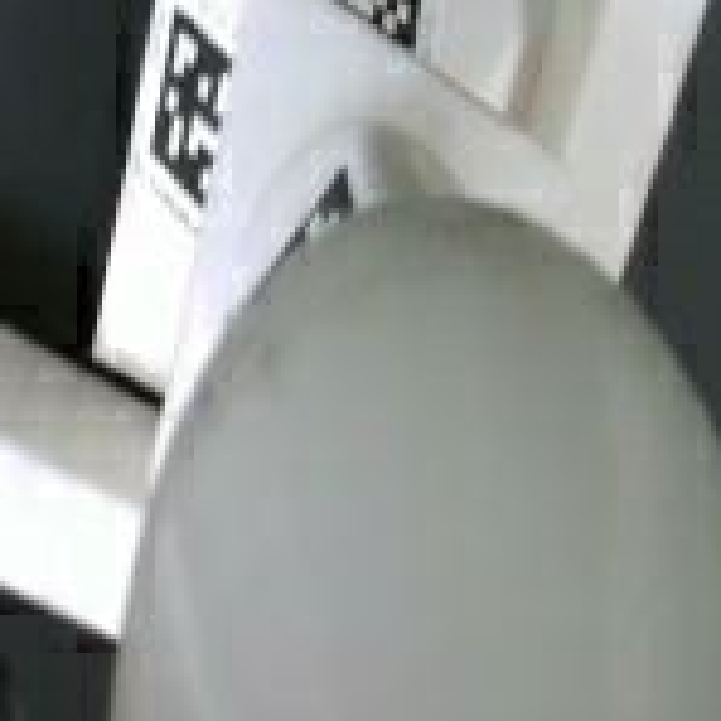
What's the distance from my viewpoint to pixel (375,70)?

12.0 centimeters

Looking at this photo, what's the depth of pixel (162,60)?

16.5 centimeters

Need depth of pixel (89,631) from the camera.

20.7 centimeters

Where along the depth axis is pixel (181,631), counting from the camera?

6.3 centimeters

